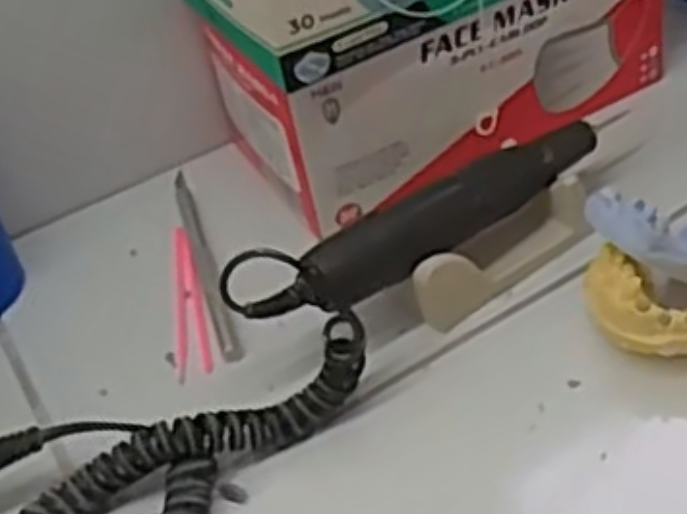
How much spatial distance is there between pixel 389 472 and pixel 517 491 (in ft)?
0.155

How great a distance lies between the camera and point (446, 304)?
45.3 cm

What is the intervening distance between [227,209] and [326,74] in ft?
0.351

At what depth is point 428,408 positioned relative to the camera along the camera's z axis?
424mm

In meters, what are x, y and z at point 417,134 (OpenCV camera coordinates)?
(0.032, -0.054, 0.490)

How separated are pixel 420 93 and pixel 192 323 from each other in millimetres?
136

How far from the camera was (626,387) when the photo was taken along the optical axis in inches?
16.14

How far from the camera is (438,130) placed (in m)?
0.494

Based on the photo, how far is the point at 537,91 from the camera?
0.505 meters

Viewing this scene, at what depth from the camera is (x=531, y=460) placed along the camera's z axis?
1.305 feet

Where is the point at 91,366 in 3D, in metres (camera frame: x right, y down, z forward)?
(-0.099, 0.042, 0.471)

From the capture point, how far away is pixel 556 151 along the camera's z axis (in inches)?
18.41

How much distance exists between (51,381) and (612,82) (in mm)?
283

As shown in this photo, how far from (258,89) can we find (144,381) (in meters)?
0.125

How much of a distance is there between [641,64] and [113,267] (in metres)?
0.266

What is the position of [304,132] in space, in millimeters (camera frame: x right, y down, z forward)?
(-16, -52, 462)

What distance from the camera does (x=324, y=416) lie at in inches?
16.69

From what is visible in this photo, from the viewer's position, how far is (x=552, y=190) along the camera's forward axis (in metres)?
0.466
